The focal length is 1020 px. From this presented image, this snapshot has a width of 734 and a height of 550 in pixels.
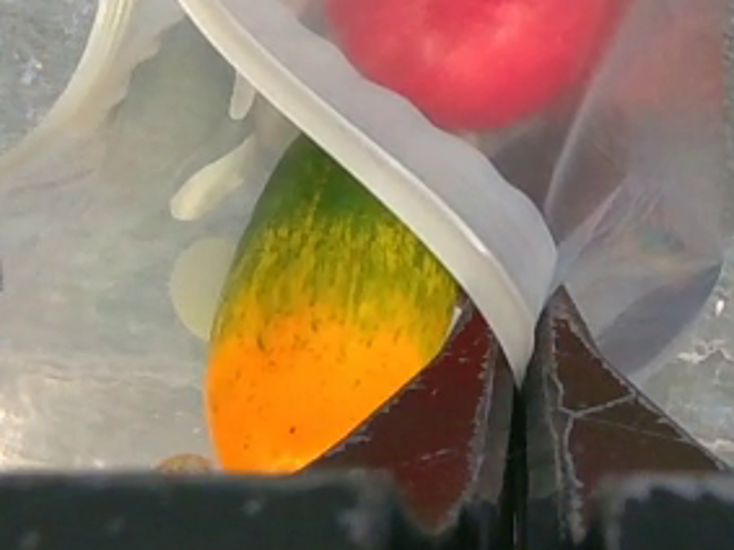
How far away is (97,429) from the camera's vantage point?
441mm

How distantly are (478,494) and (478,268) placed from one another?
57 mm

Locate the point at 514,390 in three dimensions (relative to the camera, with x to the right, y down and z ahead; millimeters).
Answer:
(16, 12, 108)

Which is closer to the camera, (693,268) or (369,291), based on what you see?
(369,291)

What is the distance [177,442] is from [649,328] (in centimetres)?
19.7

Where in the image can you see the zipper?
[354,156]

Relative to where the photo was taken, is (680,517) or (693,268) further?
(693,268)

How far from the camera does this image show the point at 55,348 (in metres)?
0.43

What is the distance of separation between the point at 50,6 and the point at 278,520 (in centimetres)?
36.7

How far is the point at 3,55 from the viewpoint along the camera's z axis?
381mm

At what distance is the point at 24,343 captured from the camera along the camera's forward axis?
42.7cm

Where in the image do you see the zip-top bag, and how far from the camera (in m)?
[670,242], 0.371 m

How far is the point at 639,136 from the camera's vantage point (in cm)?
34.8

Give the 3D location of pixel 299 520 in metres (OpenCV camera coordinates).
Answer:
(-0.002, 0.008, 0.036)

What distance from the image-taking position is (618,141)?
13.54 inches

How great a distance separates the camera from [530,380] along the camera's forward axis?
0.11 meters

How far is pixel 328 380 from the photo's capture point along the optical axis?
0.782ft

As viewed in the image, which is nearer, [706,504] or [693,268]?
[706,504]
